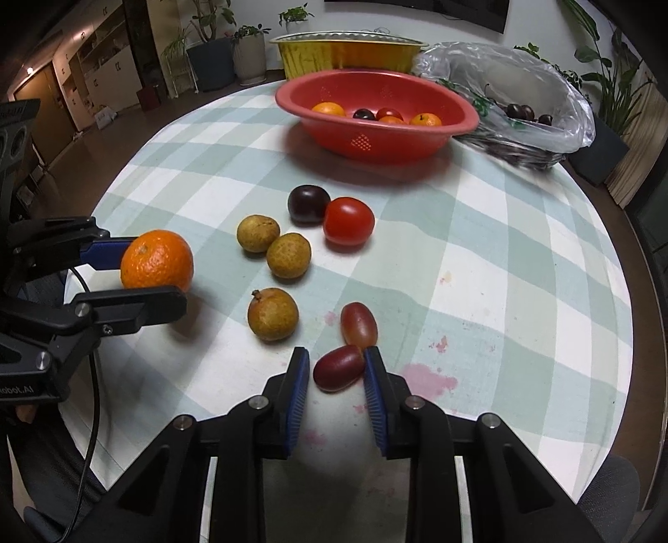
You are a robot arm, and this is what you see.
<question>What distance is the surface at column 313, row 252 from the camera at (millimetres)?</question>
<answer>The surface at column 313, row 252 sits about 164 millimetres away.</answer>
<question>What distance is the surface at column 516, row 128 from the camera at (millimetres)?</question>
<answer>The surface at column 516, row 128 sits about 173 millimetres away.</answer>
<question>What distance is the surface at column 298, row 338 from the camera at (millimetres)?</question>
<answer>The surface at column 298, row 338 sits about 138 millimetres away.</answer>
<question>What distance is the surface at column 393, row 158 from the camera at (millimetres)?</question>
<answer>The surface at column 393, row 158 sits about 196 millimetres away.</answer>
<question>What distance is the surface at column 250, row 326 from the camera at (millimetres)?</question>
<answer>The surface at column 250, row 326 sits about 121 millimetres away.</answer>
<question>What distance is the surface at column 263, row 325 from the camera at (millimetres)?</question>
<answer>The surface at column 263, row 325 sits about 117 millimetres away.</answer>
